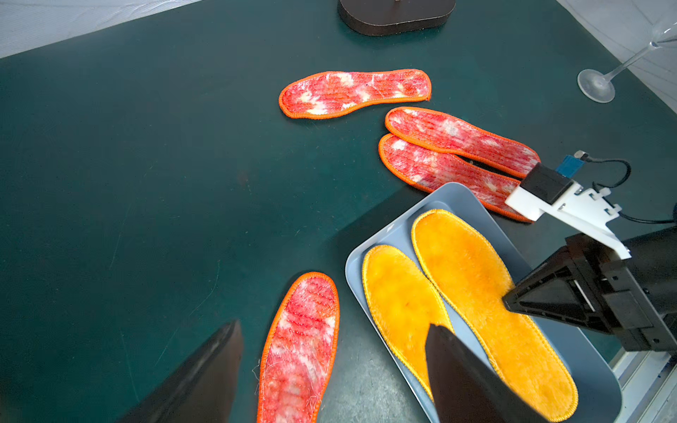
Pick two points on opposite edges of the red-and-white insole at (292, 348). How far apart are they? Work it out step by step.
Actual size ≈ 7.4 cm
Endpoints: (265, 343), (335, 356)
Size in pixels = √((335 − 265)² + (356 − 343)²) = 71 px
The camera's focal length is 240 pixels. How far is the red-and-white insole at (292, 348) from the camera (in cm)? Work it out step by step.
Distance = focal length × actual size ÷ size in pixels = 240 × 7.4 ÷ 71 = 25.0 cm
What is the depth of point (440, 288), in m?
0.280
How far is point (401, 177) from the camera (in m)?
0.325
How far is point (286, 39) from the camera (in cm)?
37.9
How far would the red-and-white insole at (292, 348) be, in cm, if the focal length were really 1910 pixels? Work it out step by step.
Distance = focal length × actual size ÷ size in pixels = 1910 × 7.4 ÷ 71 = 199.1 cm
